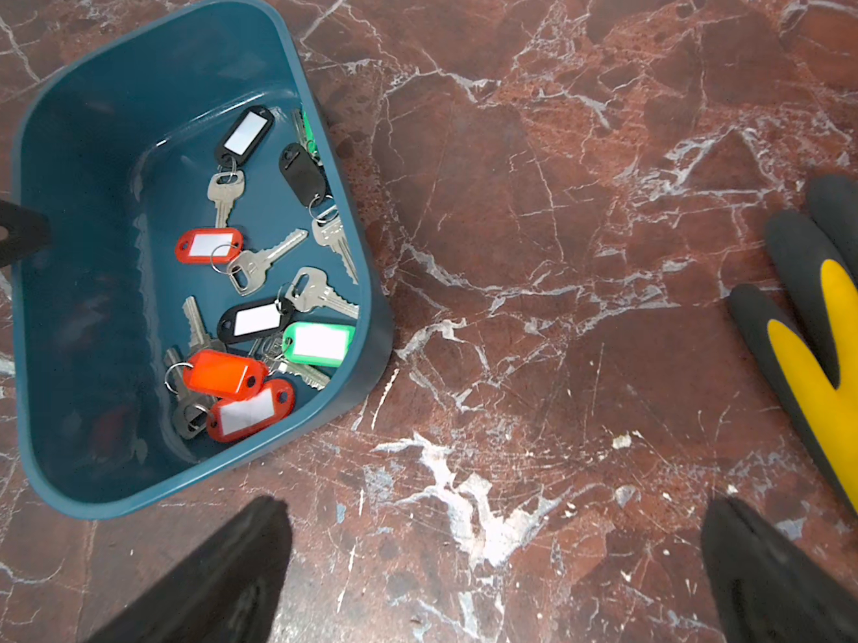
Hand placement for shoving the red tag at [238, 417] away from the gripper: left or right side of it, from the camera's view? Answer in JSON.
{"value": "right"}

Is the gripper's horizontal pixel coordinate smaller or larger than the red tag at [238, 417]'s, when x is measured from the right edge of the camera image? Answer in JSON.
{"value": "smaller"}

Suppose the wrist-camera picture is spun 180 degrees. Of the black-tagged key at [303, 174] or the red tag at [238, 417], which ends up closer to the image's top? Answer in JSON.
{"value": "the red tag"}

